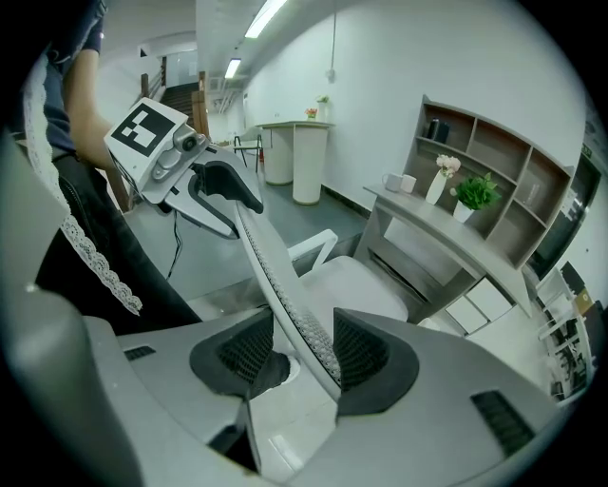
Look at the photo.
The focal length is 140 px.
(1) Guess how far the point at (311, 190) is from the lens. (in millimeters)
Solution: Its depth is about 1359 mm.
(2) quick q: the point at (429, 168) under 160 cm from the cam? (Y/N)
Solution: Y
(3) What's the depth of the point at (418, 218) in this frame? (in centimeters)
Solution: Roughly 52.4 cm from the viewpoint.
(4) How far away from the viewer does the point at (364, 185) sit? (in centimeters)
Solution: Somewhere near 119.6 cm.
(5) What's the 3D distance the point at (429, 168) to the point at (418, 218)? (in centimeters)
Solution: That's roughly 49.8 cm.
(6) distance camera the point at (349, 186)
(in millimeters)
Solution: About 1356 mm.
